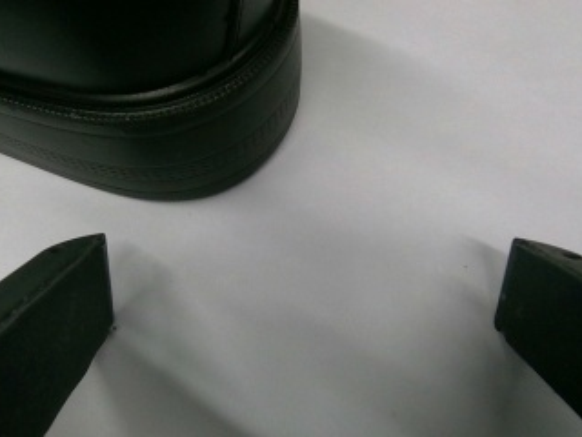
Query: What's the camera depth reading for point (219, 199)? (Unit: inches) Tell me briefly.
Result: Approximately 4.8 inches.
Query: What distance is there between point (37, 179) and point (513, 366)? (Unit: inches) Answer in a sentence.
Result: That's roughly 6.0 inches.
Query: how far away is point (37, 179) from the camera in this shot
(Unit: inches) Answer in a sentence.
Result: It's about 4.9 inches away.
Query: Less than 3 inches between the lens and point (513, 366)? (yes/no)
Result: no
Query: How far off is point (317, 223) from whoever took this picture? (Unit: inches) Tell me briefly.
Result: About 4.8 inches.
Query: How far from the camera would you say point (355, 339) is? (Unit: inches) Answer in a sentence.
Result: I'd estimate 4.2 inches.
Query: What's the depth of point (344, 113) in this frame? (Unit: inches) Answer in a sentence.
Result: Point (344, 113) sits about 5.4 inches away.
Query: Give me the range from the camera to point (410, 232). (Unit: inches) Answer in a sentence.
Result: It's 4.7 inches away.
